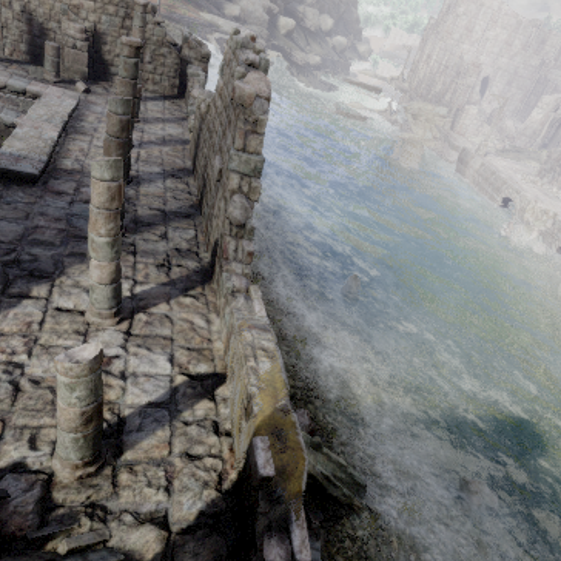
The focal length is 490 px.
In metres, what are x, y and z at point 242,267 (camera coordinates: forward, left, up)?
(11.32, 0.85, 0.24)

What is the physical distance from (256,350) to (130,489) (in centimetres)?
297

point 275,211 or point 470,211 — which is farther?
point 470,211

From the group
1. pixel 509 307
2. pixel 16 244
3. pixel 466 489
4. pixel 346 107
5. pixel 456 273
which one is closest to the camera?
pixel 16 244

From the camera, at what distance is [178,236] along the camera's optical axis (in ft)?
45.5

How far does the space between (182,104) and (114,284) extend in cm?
1865

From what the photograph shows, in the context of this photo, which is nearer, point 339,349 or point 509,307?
point 339,349

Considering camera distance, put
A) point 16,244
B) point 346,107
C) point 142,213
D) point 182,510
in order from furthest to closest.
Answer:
point 346,107
point 142,213
point 16,244
point 182,510

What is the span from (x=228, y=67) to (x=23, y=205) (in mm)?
6356

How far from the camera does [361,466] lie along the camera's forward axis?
12.0 m

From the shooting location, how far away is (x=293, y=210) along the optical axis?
2701 cm

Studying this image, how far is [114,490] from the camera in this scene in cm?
688

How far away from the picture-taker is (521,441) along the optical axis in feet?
51.3

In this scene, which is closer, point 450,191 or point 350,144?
point 450,191

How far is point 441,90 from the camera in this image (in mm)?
62793

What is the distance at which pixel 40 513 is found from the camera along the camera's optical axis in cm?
632

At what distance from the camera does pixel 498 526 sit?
1208 centimetres

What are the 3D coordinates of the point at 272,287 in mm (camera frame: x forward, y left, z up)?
(18659, 311, -351)

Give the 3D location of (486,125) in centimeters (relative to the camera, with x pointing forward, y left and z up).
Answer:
(5461, -2179, 1598)

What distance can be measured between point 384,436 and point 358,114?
48.2 meters

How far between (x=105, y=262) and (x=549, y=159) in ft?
144

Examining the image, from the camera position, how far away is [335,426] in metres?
13.0

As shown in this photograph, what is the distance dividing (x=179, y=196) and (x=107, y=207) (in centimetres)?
754
